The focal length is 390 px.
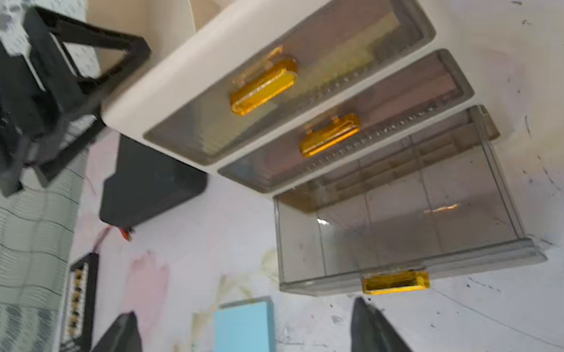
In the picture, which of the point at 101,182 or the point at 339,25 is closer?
the point at 339,25

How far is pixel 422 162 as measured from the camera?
13.83 inches

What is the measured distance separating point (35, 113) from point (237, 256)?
0.325 m

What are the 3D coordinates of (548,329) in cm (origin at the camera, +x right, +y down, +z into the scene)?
(17.7, 9.3, 30.5)

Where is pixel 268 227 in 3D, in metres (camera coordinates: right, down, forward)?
(-0.019, 0.053, 0.474)

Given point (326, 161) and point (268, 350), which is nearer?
point (326, 161)

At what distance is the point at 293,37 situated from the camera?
0.679ft

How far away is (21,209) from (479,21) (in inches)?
32.01

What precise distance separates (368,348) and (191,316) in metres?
0.457

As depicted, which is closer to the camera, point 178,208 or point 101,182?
point 178,208

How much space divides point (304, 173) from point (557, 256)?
186 mm

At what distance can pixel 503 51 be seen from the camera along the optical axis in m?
0.367

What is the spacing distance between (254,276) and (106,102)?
0.901 feet

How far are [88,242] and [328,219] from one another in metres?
0.502

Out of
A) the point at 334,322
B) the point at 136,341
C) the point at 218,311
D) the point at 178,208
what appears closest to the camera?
the point at 136,341

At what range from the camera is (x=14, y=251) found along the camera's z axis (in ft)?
2.320

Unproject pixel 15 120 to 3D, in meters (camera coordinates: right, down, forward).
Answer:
(-0.144, -0.028, 0.194)

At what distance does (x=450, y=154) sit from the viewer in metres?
0.338

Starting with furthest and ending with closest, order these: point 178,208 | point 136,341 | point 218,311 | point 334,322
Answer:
point 178,208 → point 218,311 → point 334,322 → point 136,341

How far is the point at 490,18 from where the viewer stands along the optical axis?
1.252 feet

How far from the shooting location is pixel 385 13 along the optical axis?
0.664 ft

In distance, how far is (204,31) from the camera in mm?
201

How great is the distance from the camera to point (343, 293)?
394mm
